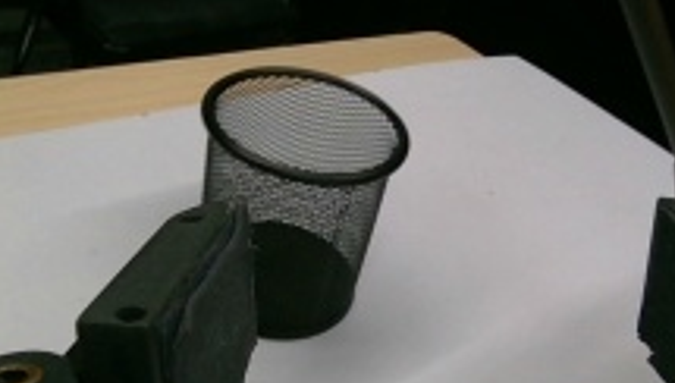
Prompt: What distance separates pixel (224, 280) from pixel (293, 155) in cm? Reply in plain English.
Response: Looks like 25.6 cm.

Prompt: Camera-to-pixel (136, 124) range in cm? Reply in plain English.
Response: It's roughly 45.1 cm from the lens.

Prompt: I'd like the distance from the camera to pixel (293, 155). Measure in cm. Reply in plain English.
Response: Estimated at 34.6 cm.

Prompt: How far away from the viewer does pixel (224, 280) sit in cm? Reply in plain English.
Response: 9.1 cm.

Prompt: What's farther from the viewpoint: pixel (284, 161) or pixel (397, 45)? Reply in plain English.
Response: The farther one is pixel (397, 45).

